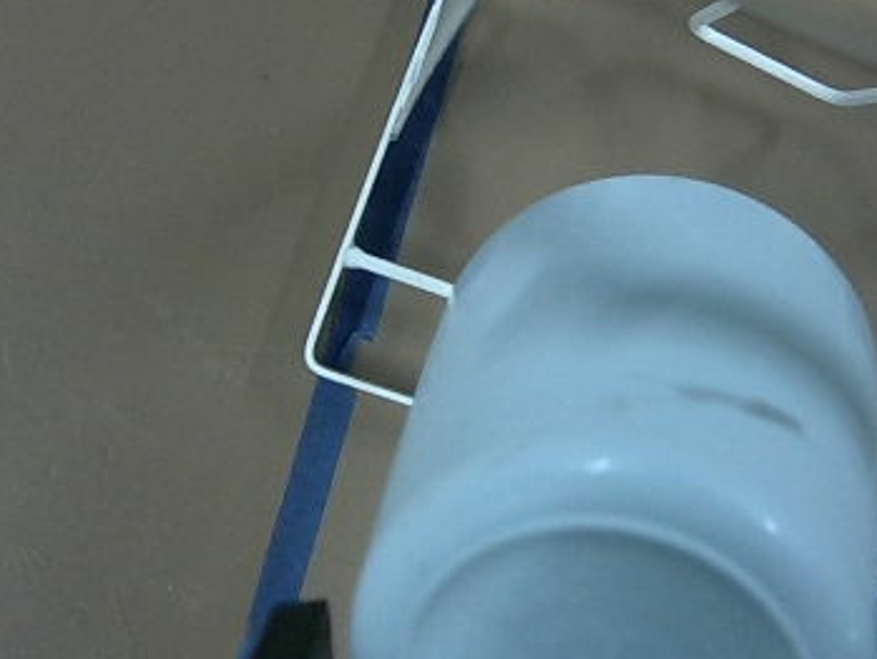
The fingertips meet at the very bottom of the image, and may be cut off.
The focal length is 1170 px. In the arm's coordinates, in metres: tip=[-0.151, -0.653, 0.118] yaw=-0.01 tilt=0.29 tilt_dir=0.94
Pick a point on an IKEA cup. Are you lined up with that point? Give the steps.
IKEA cup: at (621, 501)
Going straight down, the gripper lands at: (601, 645)
Gap right in the image ~ -0.008 m
Gap up in the image ~ 0.024 m
Image right, in the arm's axes = (cos(yaw), sin(yaw)) = (cos(-0.01), sin(-0.01)) = (1.000, -0.010)
Image up, in the arm's axes = (-sin(yaw), cos(yaw)) = (0.010, 1.000)
Move = gap right * image right + gap up * image up = -0.008 * (1.000, -0.010) + 0.024 * (0.010, 1.000) = (-0.008, 0.024) m
Target = tip + move = (-0.151, -0.653) + (-0.008, 0.024) = (-0.159, -0.629) m
Length of the move = sqrt((-0.008)**2 + 0.024**2) = 0.025 m
Lined up (within 0.02 m)? 0.025 >= 0.02, so no
